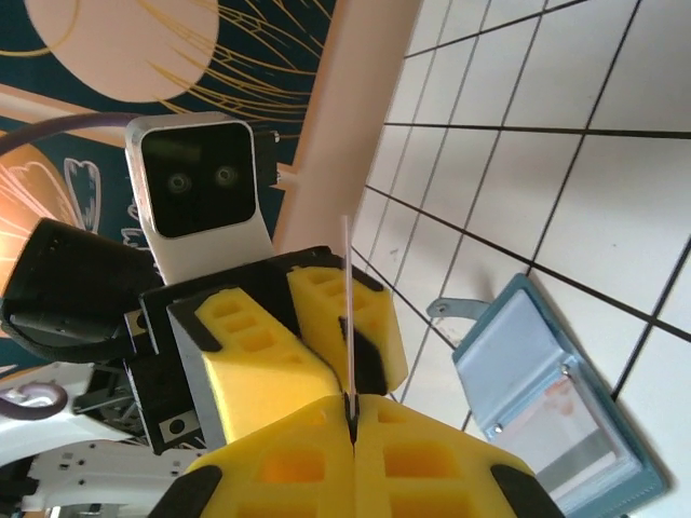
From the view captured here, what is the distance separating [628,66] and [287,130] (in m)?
0.529

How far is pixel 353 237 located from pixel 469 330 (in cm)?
35.2

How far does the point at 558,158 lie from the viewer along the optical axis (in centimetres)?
31.7

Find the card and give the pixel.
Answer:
[348,313]

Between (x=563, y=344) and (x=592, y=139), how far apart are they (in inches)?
5.59

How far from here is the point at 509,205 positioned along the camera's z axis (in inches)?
14.16

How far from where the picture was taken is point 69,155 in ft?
2.075

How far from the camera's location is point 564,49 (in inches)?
13.12

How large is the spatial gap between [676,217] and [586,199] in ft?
0.204

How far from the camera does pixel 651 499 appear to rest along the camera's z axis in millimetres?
211

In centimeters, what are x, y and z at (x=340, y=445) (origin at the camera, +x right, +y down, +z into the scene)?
(-0.1, 2.9, 6.9)

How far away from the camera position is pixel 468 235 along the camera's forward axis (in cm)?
40.6

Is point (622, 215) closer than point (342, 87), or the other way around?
point (622, 215)

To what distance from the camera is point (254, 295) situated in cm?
17.7

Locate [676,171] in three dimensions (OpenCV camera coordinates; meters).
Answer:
(0.184, -0.051, 0.234)

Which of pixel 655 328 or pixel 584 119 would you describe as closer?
pixel 655 328

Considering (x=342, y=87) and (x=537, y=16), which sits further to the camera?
(x=342, y=87)

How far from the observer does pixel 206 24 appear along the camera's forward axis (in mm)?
638
